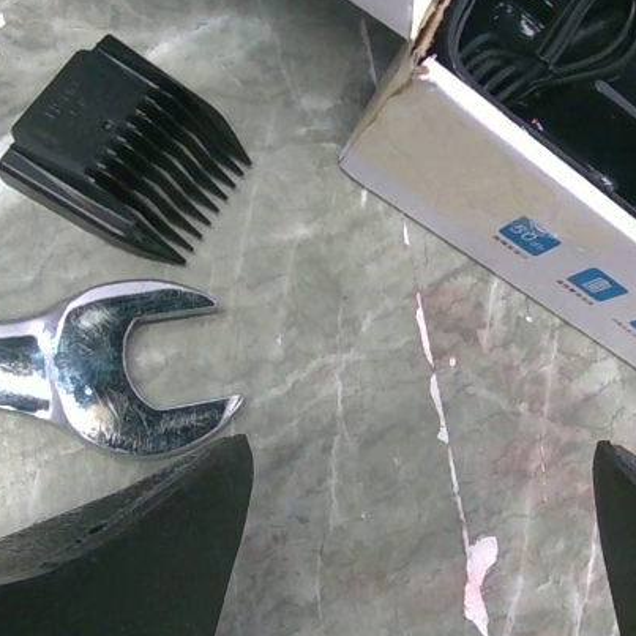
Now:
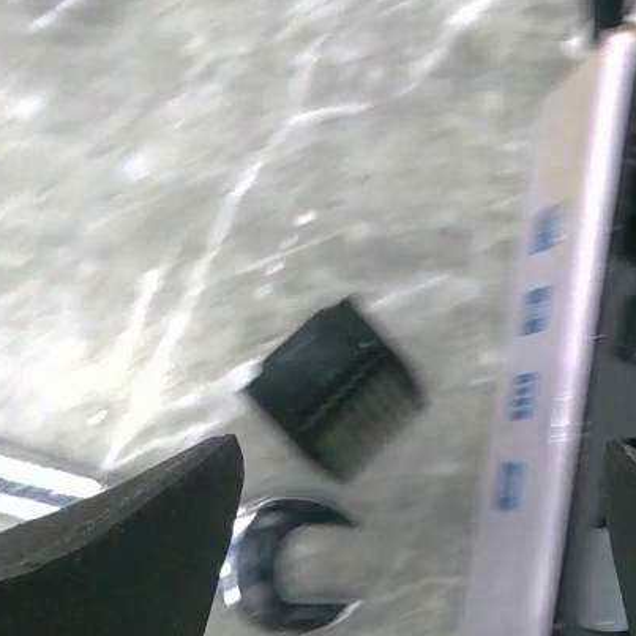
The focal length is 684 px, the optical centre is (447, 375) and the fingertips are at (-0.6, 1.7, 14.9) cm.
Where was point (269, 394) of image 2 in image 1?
[41, 159]
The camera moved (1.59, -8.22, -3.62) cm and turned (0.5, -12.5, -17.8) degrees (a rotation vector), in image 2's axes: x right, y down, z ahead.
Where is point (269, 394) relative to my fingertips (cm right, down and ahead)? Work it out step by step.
Same point in image 1: (41, 159)
Lens distortion: small
With the camera's turn undone = (41, 159) rotated by (-0.5, 12.5, 17.8) degrees = (295, 101)
Disparity in y = 101 - 394 = -293 px
Pixels from centre = 101 - 375 = -274 px
Depth = (focal length * move down - pixels from centre * move ahead) / disparity = (684 * (-8.22) - (-274) * (-3.62)) / (-293) = (-5622.48 - 991.88) / (-293) = -6614.36 / (-293) = 22.6 cm
Right of the camera = (x - centre x) * depth / focal length = (269 - 447) * 22.6 / 684 = -5.9 cm
Down from the camera = (y - centre y) * depth / focal length = (394 - 375) * 22.6 / 684 = 0.6 cm
From the fingertips = (right, down, depth) - fingertips = (-5.9, 0.6, 22.6) - (-0.6, 1.7, 14.9) = (-5.3, -1.1, 7.7) cm
Between the fingers? no
